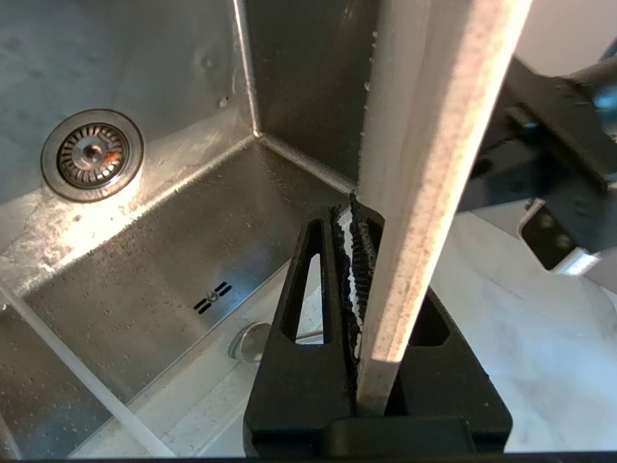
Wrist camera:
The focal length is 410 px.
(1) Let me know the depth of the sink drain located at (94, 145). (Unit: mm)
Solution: 468 millimetres
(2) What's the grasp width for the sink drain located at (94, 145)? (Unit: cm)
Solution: 11.1 centimetres
